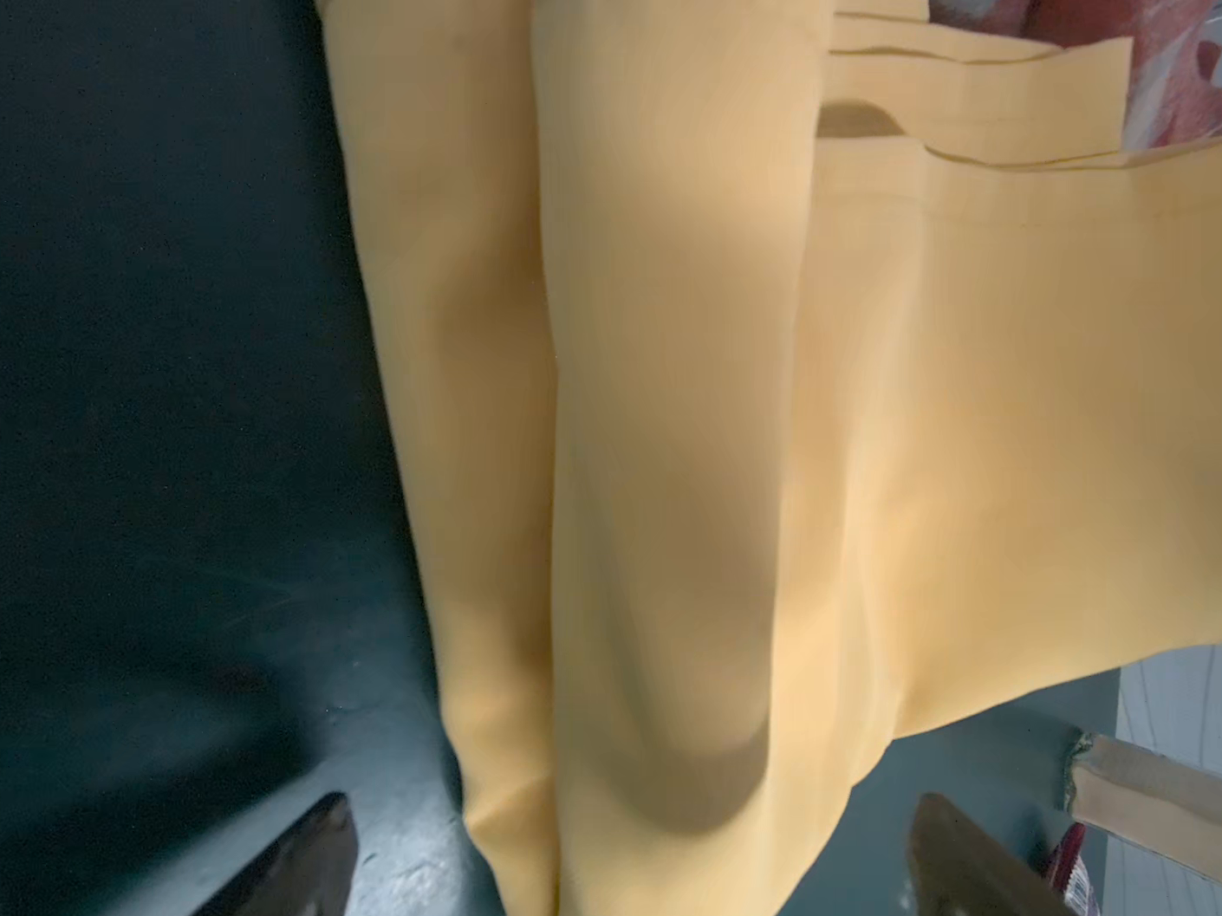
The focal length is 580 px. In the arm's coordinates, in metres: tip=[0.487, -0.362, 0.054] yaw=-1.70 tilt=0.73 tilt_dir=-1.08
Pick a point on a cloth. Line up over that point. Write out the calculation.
Cloth: at (826, 478)
Going straight down, the gripper lands at: (611, 828)
Gap right in the picture ~ 0.061 m
Gap up in the picture ~ 0.053 m
Picture right, in the arm's axes = (cos(yaw), sin(yaw)) = (cos(-1.70), sin(-1.70)) = (-0.129, -0.992)
Picture up, in the arm's axes = (-sin(yaw), cos(yaw)) = (0.992, -0.129)
Move = gap right * picture right + gap up * picture up = 0.061 * (-0.129, -0.992) + 0.053 * (0.992, -0.129) = (0.045, -0.067) m
New position = tip + move = (0.487, -0.362) + (0.045, -0.067) = (0.532, -0.429) m
Distance to move = sqrt(0.045**2 + (-0.067)**2) = 0.081 m
Lined up already (within 0.02 m)? 0.081 >= 0.02, so no
